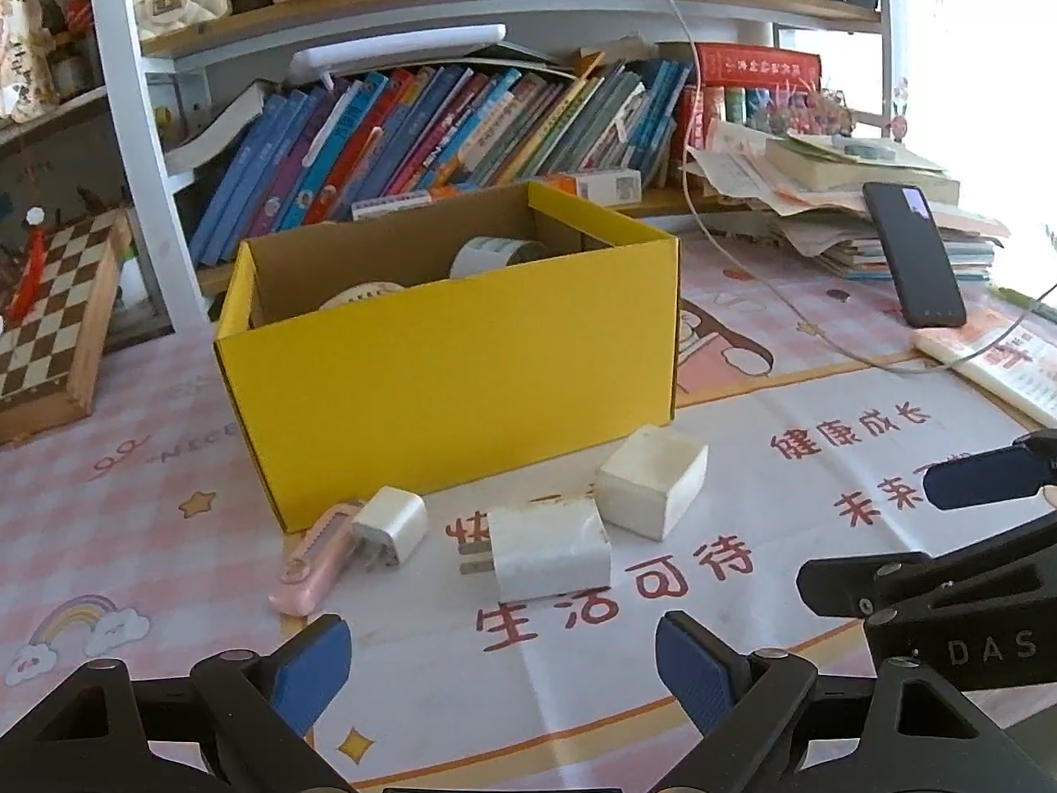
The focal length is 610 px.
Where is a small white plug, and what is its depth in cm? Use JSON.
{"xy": [389, 525], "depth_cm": 28.3}
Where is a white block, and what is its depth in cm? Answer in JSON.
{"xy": [652, 479], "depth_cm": 28.5}
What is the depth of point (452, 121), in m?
0.625
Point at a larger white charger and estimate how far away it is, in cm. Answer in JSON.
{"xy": [549, 554], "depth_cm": 25.9}
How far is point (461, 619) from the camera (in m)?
0.266
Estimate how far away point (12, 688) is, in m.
0.238
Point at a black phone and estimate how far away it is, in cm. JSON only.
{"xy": [913, 254], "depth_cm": 46.5}
